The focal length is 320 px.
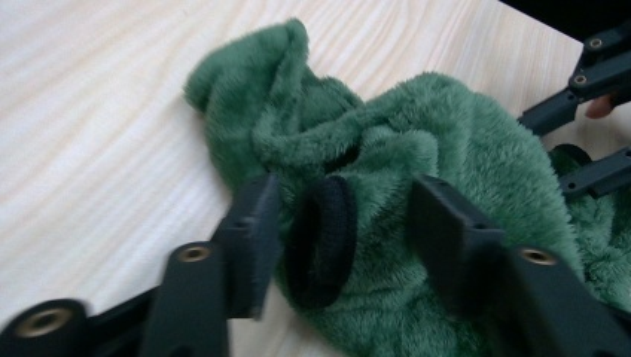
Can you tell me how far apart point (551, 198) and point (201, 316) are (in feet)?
0.351

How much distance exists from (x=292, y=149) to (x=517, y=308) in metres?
0.093

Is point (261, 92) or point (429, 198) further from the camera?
point (261, 92)

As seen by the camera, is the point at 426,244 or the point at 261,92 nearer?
the point at 426,244

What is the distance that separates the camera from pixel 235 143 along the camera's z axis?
0.518 feet

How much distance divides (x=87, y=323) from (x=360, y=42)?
23.6 centimetres

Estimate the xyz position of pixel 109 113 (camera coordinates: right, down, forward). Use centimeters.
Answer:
(-11.0, -3.5, 17.1)

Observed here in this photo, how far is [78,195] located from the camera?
0.489 ft

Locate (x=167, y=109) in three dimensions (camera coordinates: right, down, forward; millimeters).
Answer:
(-83, -39, 180)

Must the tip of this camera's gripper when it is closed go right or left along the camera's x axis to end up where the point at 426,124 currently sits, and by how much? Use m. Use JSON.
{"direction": "right", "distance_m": 0.028}

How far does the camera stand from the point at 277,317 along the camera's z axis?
5.60 inches

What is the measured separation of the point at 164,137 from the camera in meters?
0.172

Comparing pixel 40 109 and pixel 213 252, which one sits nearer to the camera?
pixel 213 252

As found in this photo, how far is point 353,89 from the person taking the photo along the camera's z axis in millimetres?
216

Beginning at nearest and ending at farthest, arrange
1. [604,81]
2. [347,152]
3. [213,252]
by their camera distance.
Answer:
1. [213,252]
2. [347,152]
3. [604,81]

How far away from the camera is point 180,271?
0.061m

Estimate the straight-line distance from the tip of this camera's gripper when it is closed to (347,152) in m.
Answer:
0.022

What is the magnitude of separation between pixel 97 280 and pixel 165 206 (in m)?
0.041

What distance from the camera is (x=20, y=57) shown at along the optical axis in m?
0.177

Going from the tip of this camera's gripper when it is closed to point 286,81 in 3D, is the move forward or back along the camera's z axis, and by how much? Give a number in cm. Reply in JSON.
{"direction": "forward", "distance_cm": 5.3}

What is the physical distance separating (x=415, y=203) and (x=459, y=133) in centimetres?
3.7

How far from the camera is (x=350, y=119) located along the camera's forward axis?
122 millimetres

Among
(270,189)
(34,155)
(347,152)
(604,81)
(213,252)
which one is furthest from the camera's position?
(604,81)

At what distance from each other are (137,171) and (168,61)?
0.252ft

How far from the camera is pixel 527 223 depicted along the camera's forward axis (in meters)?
0.104

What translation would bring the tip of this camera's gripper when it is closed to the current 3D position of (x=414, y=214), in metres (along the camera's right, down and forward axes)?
(0.019, 0.003, -0.019)

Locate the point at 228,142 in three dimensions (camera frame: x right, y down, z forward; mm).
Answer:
(-43, -18, 159)
